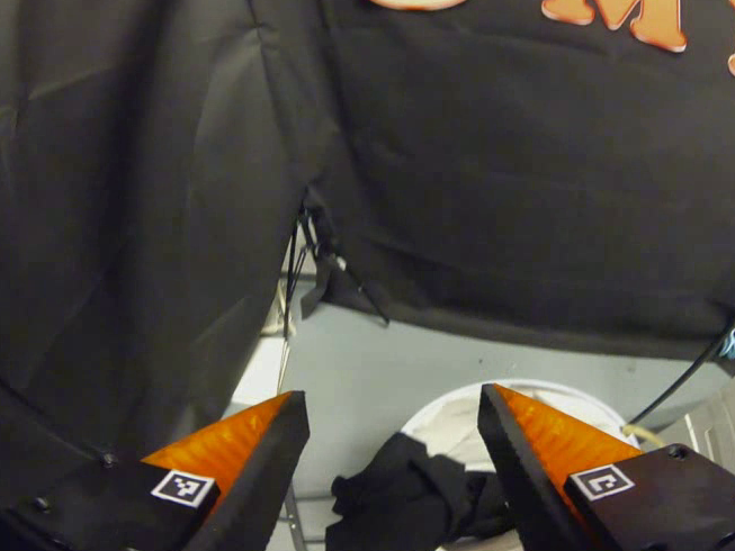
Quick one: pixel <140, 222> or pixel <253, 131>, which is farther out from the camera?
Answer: Pixel <253, 131> is deeper.
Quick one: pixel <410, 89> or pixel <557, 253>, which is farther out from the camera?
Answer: Pixel <557, 253> is deeper.
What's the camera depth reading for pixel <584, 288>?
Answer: 86.0 centimeters.
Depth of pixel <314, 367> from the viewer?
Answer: I'd estimate 86.3 centimeters.
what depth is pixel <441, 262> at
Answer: Close to 93.2 centimeters.
